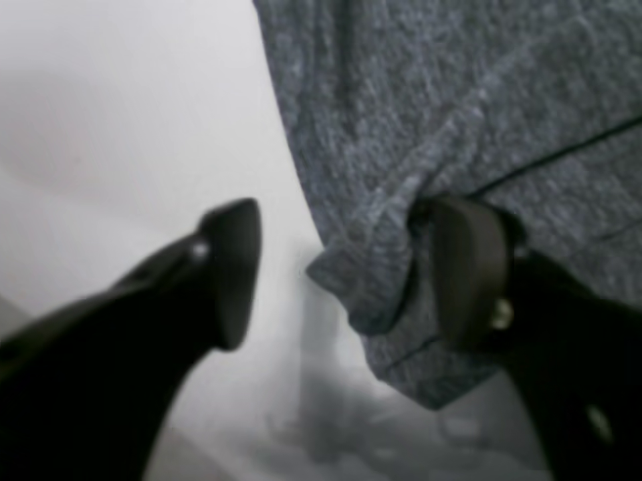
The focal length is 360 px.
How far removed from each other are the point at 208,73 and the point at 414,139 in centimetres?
9.2

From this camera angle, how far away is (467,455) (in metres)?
0.161

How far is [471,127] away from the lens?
0.376ft

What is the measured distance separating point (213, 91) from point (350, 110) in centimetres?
6.3

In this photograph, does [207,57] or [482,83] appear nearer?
[482,83]

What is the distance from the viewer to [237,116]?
0.516ft

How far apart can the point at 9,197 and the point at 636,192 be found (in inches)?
11.95

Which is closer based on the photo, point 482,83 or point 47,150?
point 482,83

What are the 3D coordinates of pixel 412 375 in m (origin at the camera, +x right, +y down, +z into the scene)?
(0.038, 0.056, 0.146)

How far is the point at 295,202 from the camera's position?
0.520 feet

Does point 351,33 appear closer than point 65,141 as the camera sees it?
Yes

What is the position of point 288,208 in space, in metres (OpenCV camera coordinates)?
(-0.014, -0.014, 0.161)

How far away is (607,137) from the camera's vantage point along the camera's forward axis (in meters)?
0.106

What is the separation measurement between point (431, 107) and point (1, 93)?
22.1cm

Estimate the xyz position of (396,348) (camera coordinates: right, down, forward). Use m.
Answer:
(0.031, 0.043, 0.143)

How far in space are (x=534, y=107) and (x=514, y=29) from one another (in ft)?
0.080

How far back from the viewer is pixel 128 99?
0.575 feet

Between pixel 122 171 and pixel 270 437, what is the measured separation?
165 mm

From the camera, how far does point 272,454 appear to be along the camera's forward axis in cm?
21.3

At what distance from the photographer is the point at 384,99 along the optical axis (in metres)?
0.128

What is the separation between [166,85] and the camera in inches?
6.53
